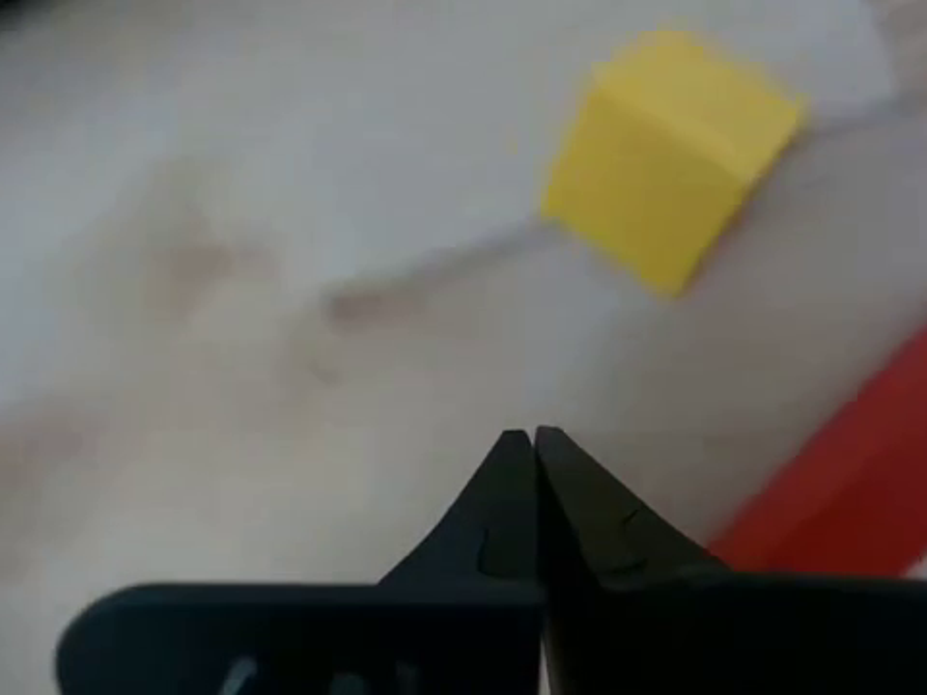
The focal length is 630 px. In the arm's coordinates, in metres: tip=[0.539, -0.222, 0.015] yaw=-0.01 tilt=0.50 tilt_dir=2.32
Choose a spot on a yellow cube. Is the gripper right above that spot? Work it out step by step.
Yellow cube: at (690, 122)
Spot straight below the gripper: (544, 444)
Offset right in the image ≈ 0.027 m
Offset up in the image ≈ 0.057 m
Image right, in the arm's axes = (cos(yaw), sin(yaw)) = (cos(-0.01), sin(-0.01)) = (1.000, -0.010)
Image up, in the arm's axes = (-sin(yaw), cos(yaw)) = (0.010, 1.000)
Move = offset right × image right + offset up × image up = 0.027 × (1.000, -0.010) + 0.057 × (0.010, 1.000) = (0.028, 0.057) m
New position = tip + move = (0.539, -0.222) + (0.028, 0.057) = (0.567, -0.165) m
Distance to move = √(0.028² + 0.057²) = 0.064 m
Lined up (within 0.02 m)? 0.064 ≥ 0.02, so no
